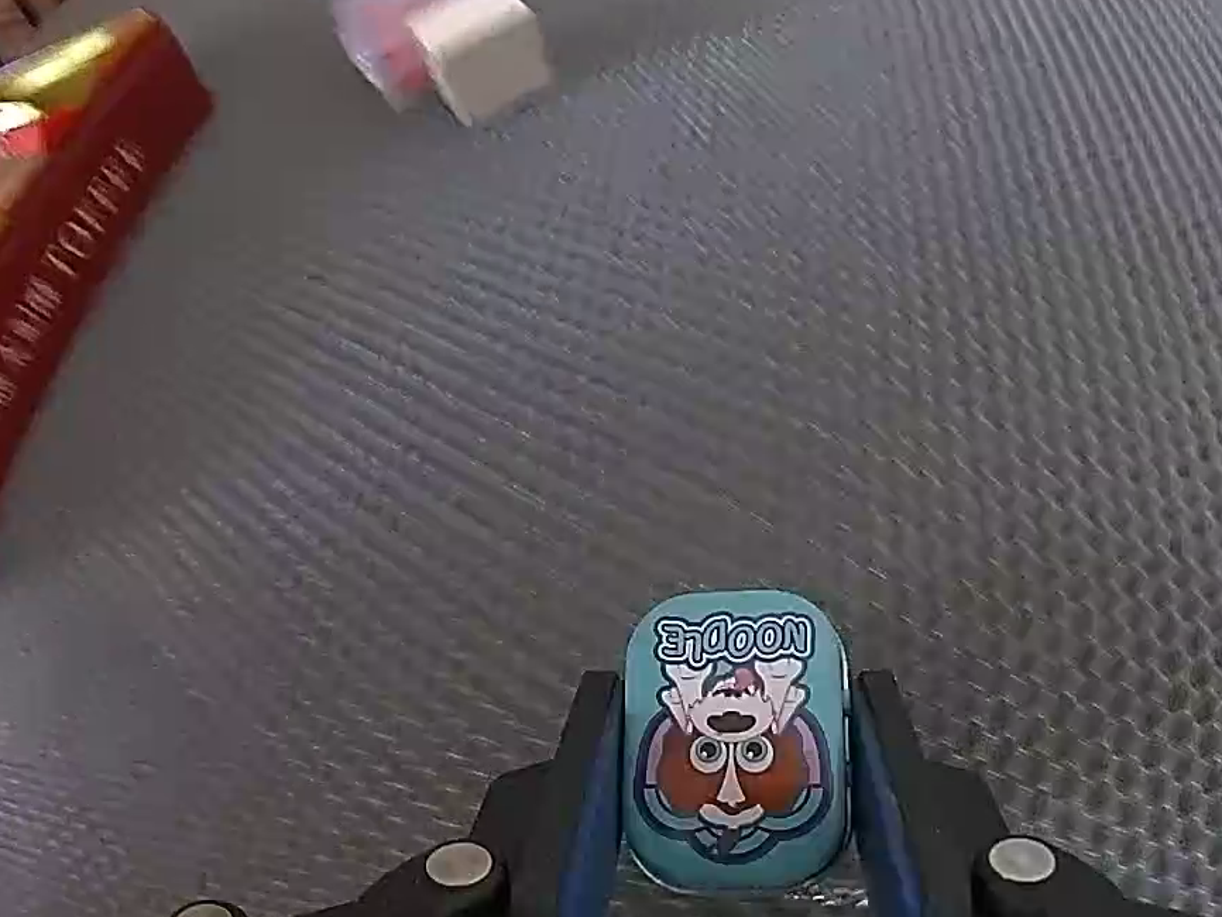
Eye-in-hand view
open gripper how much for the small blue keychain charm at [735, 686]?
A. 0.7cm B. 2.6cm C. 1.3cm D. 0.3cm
B. 2.6cm
